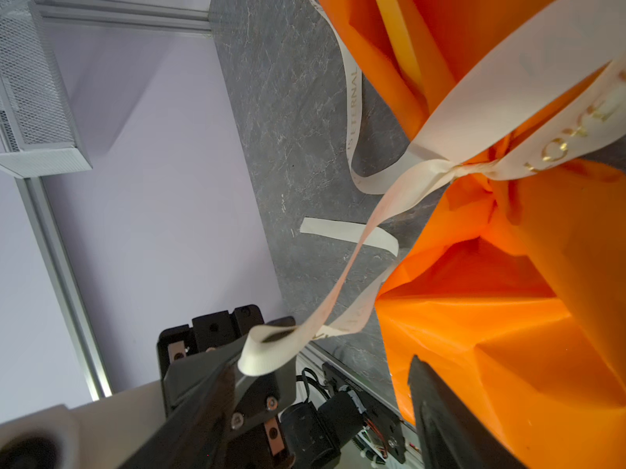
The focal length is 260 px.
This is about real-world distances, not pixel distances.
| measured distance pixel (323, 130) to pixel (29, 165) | 47.2 centimetres |
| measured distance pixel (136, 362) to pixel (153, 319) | 8.6 centimetres |
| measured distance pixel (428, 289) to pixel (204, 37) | 73.8 centimetres |
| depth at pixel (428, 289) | 16.8 centimetres |
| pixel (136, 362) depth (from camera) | 58.6 centimetres |
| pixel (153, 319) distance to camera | 59.7 centimetres |
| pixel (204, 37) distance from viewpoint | 62.5 centimetres |
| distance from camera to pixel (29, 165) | 43.1 centimetres |
